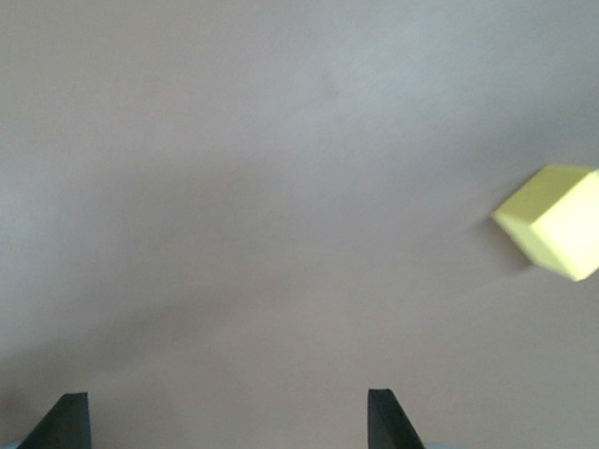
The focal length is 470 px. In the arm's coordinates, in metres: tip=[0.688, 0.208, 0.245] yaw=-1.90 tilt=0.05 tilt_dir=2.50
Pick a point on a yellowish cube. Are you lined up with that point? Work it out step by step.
Yellowish cube: at (567, 219)
Where the gripper would land: (249, 248)
Error right in the image: about 0.240 m
Error up in the image: about 0.031 m
Image right, in the arm's axes = (cos(yaw), sin(yaw)) = (cos(-1.90), sin(-1.90)) = (-0.323, -0.946)
Image up, in the arm's axes = (-sin(yaw), cos(yaw)) = (0.946, -0.323)
Move = error right * image right + error up * image up = 0.240 * (-0.323, -0.946) + 0.031 * (0.946, -0.323) = (-0.048, -0.237) m
Target = tip + move = (0.688, 0.208) + (-0.048, -0.237) = (0.640, -0.029) m
Distance to move = sqrt((-0.048)^2 + (-0.237)^2) = 0.242 m
Lined up (within 0.02 m)? 0.242 >= 0.02, so no
